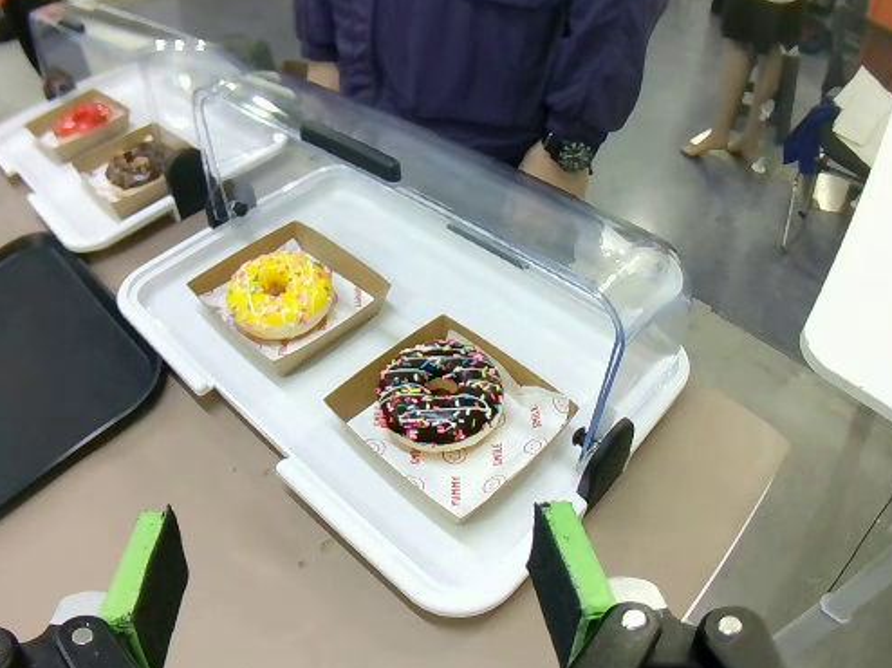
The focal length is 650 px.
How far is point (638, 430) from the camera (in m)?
0.448
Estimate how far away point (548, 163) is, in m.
0.787
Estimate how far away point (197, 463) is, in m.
0.481
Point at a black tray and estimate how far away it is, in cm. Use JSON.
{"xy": [18, 365], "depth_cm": 55.8}
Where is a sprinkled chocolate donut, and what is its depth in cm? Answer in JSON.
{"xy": [439, 392], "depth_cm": 46.9}
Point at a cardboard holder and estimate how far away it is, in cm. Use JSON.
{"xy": [331, 255], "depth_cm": 61.2}
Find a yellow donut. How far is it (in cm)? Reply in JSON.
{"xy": [282, 296], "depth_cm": 55.5}
